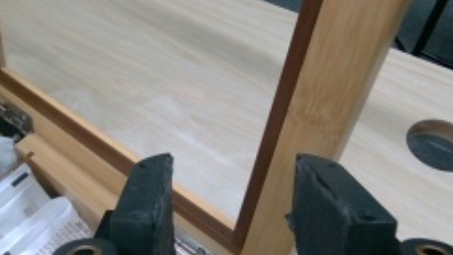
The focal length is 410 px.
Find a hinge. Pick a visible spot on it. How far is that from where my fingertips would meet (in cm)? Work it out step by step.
Where the fingertips would meet: at (229, 182), depth: about 11.2 cm
Hinge: at (10, 120), depth: about 24.5 cm
Ahead = object depth - fingertip depth = 24.5 - 11.2 = 13.3 cm
Right of the fingertips: about -12.2 cm
Down from the fingertips: about -2.9 cm
Total distance = sqrt(ahead^2 + right^2 + down^2) = sqrt(13.3^2 + (-12.2)^2 + (-2.9)^2) = 18.3 cm
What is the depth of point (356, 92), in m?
0.11
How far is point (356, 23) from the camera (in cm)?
9.9
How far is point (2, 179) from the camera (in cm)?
21.8
